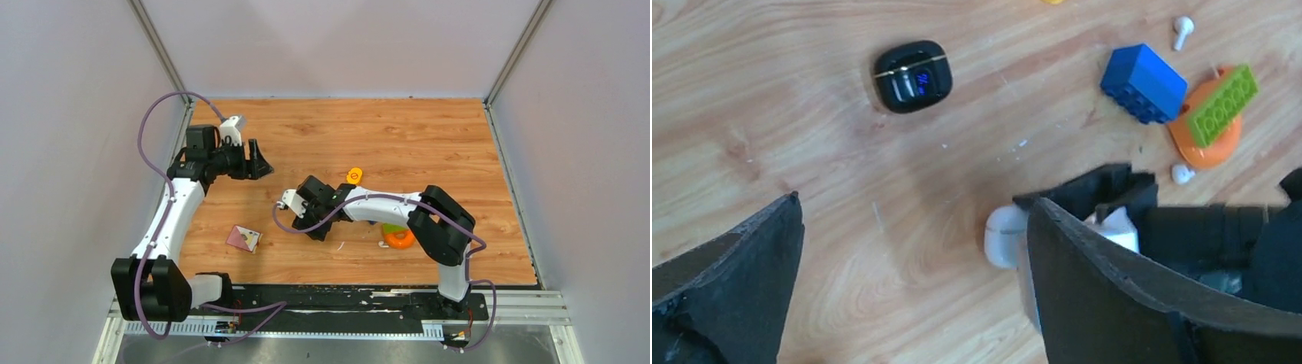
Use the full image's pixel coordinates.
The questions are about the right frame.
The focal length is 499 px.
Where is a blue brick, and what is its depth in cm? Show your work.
Pixel: (1143, 81)
Endpoints: (1109, 56), (1180, 114)
Apparent size = √((1180 - 1109)² + (114 - 56)²) = 92 px
Real size ≈ 7.7 cm
Distance = focal length · real size / apparent size = 499 · 7.7 / 92 = 41.8 cm
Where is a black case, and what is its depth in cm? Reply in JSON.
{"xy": [913, 76], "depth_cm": 32.4}
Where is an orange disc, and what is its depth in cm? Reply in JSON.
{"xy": [1206, 147], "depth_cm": 45.4}
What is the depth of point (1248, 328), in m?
0.06
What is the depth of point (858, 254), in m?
0.33
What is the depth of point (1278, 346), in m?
0.05
